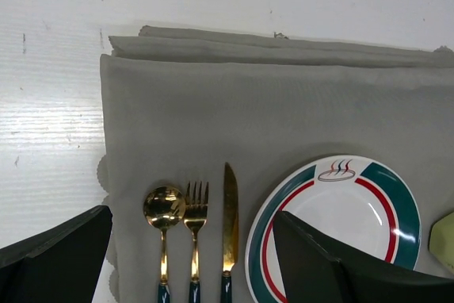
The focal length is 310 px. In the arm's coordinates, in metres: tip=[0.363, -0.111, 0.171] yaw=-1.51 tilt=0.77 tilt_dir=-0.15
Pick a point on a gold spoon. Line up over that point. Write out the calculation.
Gold spoon: pixel (165, 203)
Where the gripper would land: (166, 177)
Gap right in the picture ≈ -0.003 m
Gap up in the picture ≈ -0.022 m
Picture right, in the arm's axes = (cos(yaw), sin(yaw)) = (cos(-1.51), sin(-1.51)) = (0.061, -0.998)
Picture up, in the arm's axes = (-sin(yaw), cos(yaw)) = (0.998, 0.061)
Move = gap right × picture right + gap up × picture up = -0.003 × (0.061, -0.998) + (-0.022) × (0.998, 0.061) = (-0.022, 0.002) m
New position = tip + move = (0.363, -0.111) + (-0.022, 0.002) = (0.341, -0.109) m
Distance to move = √((-0.022)² + 0.002²) = 0.022 m
Already lined up (within 0.02 m)? 0.022 ≥ 0.02, so no
